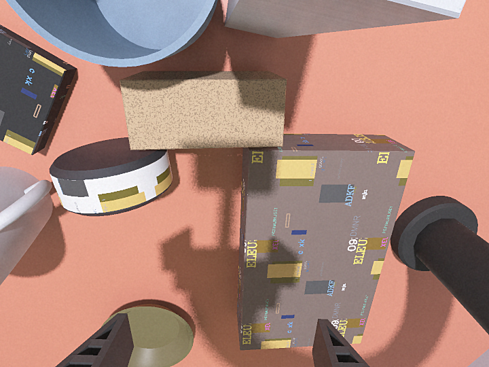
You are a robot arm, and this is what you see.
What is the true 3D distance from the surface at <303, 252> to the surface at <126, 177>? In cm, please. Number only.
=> 16.8
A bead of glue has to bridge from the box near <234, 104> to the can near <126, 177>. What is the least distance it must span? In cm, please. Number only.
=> 0.6
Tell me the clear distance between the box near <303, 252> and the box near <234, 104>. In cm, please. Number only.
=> 0.8
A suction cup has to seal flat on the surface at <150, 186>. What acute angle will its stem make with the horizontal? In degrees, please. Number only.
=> 42
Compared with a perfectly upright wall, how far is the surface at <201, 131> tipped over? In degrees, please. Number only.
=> 90
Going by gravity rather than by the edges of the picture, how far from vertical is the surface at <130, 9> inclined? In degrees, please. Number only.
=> 90
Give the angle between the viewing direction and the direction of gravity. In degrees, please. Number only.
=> 25
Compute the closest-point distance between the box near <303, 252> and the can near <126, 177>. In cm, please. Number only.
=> 6.1
